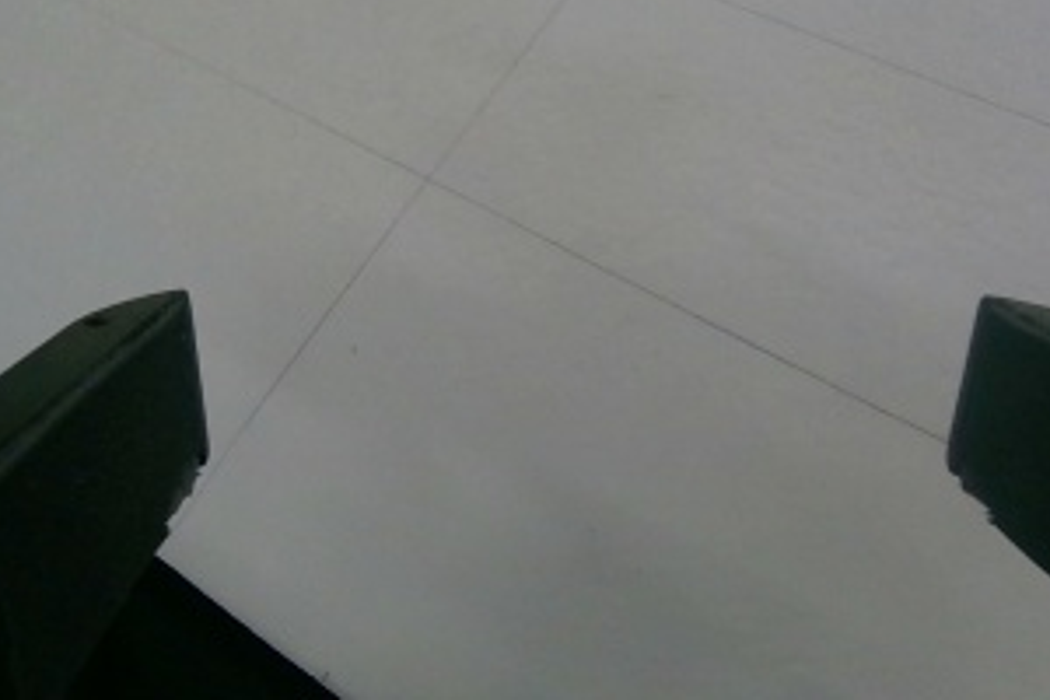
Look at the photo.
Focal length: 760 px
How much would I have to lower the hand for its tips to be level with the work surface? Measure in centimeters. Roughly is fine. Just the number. 7
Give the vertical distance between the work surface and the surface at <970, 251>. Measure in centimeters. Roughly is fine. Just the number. 0
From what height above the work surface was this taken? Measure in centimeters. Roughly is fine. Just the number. 17
